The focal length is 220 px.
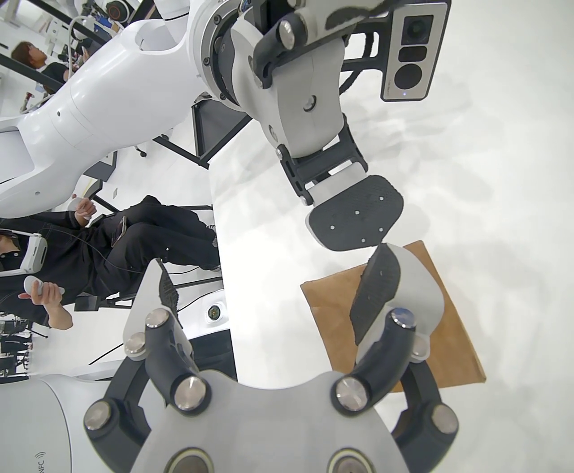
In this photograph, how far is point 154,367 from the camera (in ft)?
0.214

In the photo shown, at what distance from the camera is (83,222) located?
91.4 centimetres

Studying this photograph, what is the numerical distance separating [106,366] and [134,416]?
491 millimetres

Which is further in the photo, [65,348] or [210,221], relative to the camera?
[65,348]

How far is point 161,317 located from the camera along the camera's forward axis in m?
0.082

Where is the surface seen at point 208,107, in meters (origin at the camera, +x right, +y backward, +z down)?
(-0.309, -0.906, -0.545)

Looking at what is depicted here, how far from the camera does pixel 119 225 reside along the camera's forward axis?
2.725 feet

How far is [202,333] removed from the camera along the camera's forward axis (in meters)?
0.669

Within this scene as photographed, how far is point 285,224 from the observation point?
0.298 metres

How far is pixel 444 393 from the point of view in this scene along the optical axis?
0.169 meters

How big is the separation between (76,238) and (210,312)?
2.238 ft

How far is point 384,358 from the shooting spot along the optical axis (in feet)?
0.208

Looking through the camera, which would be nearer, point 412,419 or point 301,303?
point 412,419

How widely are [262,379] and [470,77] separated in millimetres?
413

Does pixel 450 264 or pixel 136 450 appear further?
pixel 450 264

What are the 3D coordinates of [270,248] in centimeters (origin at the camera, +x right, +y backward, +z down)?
(-1.5, -30.5, 2.1)

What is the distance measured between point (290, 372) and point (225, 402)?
0.762 feet

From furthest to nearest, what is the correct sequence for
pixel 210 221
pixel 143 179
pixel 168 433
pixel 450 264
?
pixel 143 179 → pixel 210 221 → pixel 450 264 → pixel 168 433

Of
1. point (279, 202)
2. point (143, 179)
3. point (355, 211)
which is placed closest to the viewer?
point (355, 211)

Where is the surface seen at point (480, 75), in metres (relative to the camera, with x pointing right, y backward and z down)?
(0.202, -0.194, -0.161)

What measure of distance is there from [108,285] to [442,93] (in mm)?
1153

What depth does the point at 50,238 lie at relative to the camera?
30.89 inches

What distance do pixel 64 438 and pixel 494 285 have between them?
553 mm
